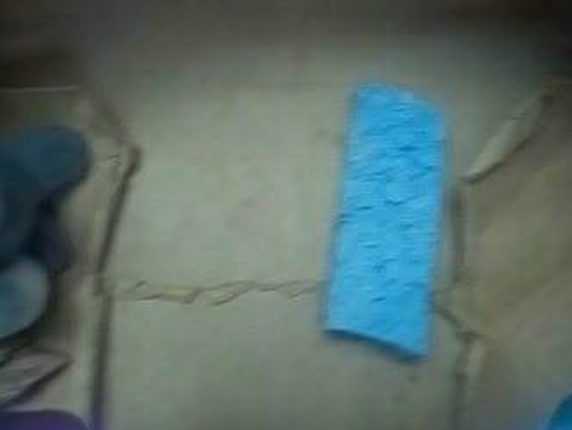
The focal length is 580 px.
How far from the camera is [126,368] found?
154 millimetres

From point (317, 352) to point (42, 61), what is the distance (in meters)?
0.112

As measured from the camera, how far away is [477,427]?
14.7cm

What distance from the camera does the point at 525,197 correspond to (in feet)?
0.492

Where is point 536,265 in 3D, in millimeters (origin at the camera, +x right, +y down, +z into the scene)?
(67, 13, 149)

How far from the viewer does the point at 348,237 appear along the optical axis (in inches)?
5.40

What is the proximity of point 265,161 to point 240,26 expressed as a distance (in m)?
0.036

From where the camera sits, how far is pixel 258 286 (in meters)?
0.154

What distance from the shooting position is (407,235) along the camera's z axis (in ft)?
0.449

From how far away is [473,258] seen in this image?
150 mm

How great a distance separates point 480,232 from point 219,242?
7.0 centimetres

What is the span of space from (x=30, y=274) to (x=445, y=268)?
10.5 cm

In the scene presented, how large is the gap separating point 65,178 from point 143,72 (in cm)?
3.6

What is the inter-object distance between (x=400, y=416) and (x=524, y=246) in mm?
56

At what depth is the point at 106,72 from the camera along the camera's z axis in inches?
6.38

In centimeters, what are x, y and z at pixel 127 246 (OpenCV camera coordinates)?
(-4.3, 0.8, 15.7)

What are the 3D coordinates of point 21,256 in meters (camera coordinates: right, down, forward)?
(-0.066, 0.010, 0.142)

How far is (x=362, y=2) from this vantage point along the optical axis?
151 millimetres
